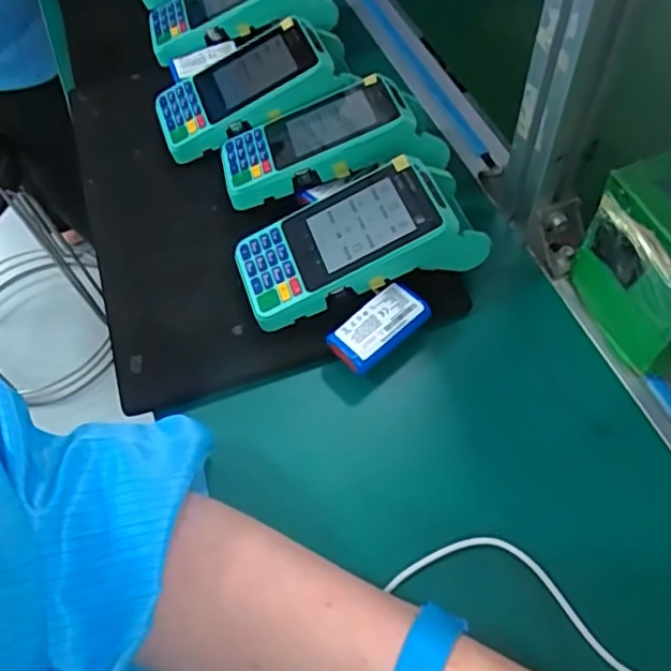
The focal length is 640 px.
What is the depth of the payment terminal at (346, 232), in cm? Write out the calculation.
Edges: (253, 314), (488, 235)
Actual size ≈ 17.5 cm
Apparent size = √((488 − 253)² + (314 − 235)²) = 248 px
Depth = focal length × actual size / apparent size = 640 × 17.5 / 248 = 45.2 cm
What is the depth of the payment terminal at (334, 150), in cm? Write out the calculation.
Edges: (226, 188), (443, 141)
Actual size ≈ 17.5 cm
Apparent size = √((443 − 226)² + (188 − 141)²) = 222 px
Depth = focal length × actual size / apparent size = 640 × 17.5 / 222 = 50.5 cm
